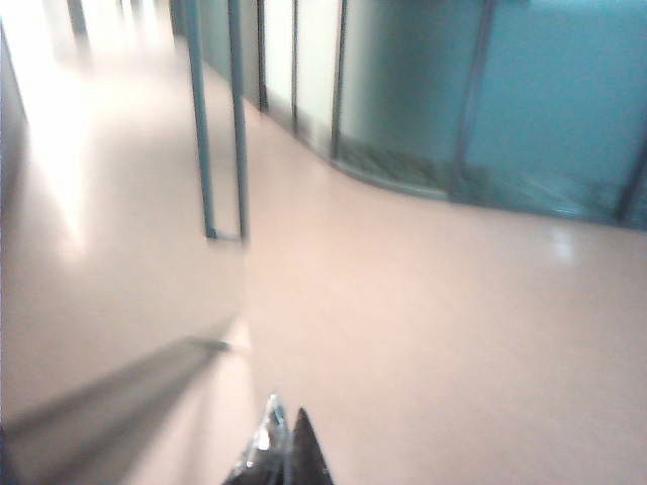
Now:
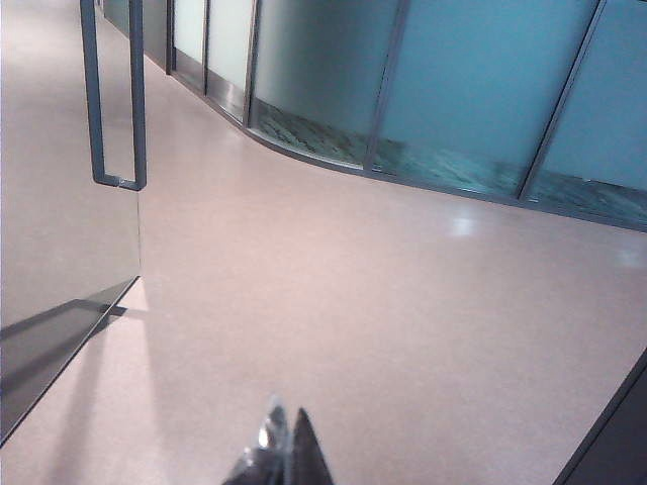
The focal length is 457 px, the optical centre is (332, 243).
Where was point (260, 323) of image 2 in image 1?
[346, 359]
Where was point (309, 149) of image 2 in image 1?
[392, 176]
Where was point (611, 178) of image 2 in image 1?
out of view
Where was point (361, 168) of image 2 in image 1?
[445, 193]
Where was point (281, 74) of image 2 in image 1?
[364, 107]
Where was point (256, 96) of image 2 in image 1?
[341, 131]
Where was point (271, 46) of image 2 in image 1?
[354, 83]
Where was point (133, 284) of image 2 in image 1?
[235, 319]
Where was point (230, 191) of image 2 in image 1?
[318, 224]
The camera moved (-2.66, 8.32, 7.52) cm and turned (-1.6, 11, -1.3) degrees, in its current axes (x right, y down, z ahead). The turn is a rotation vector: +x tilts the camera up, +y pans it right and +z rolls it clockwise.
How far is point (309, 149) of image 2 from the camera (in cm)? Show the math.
In image 1: (392, 176)
Lens distortion: small
Corrected for the turn = (392, 176) rotated by (1.6, -11, 1.3) degrees = (306, 164)
Parallax in y = 164 - 149 = 15 px
Pixels from centre = 164 - 243 = -79 px
Depth = (focal length * move down - pixels from centre * move ahead) / parallax = (457 * 8.32 - (-79) * 7.52) / 15 = (3802.24 - (-594.08)) / 15 = 4396.32 / 15 = 293.1 cm
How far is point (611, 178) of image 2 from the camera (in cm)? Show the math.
In image 1: out of view, so can't triangulate
Depth by eye ~ 267.8 cm
